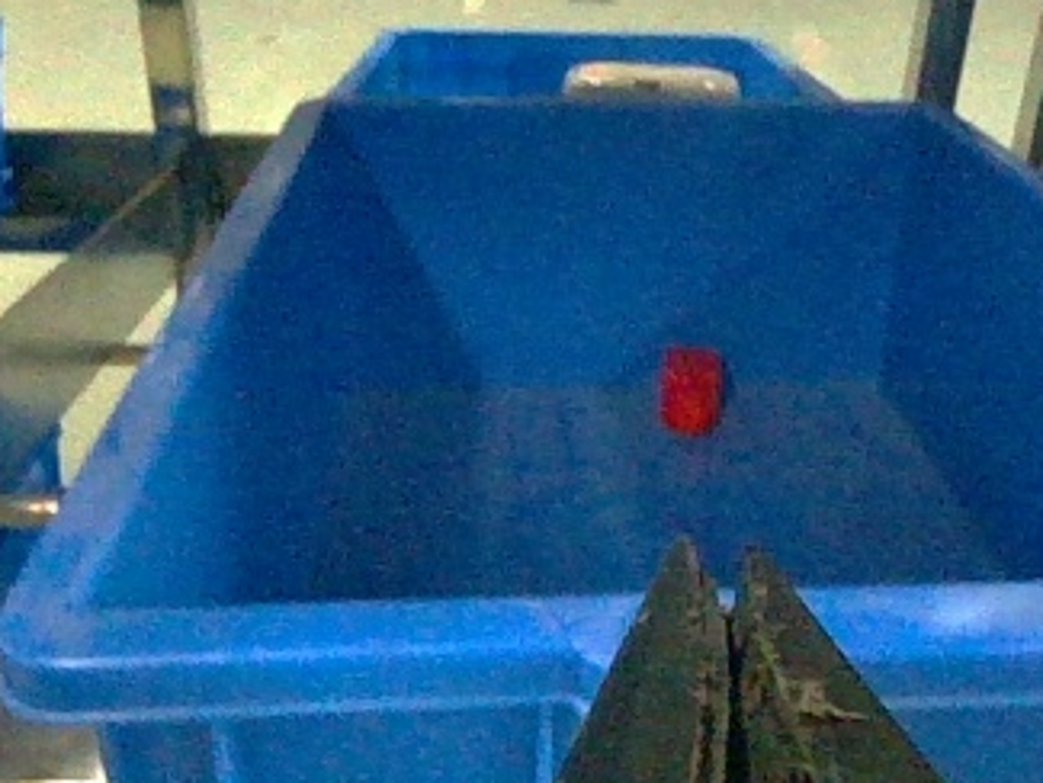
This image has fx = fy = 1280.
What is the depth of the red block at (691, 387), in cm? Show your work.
Actual span ≈ 4.9 cm
Edge pixels: (691, 348), (691, 434)
Span in the image = 434 - 348 = 86 px
Depth = focal length × actual span / span in the image = 1280 × 4.9 / 86 = 72.9 cm
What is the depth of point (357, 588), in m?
0.572
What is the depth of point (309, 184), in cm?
60.7
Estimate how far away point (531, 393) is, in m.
0.747
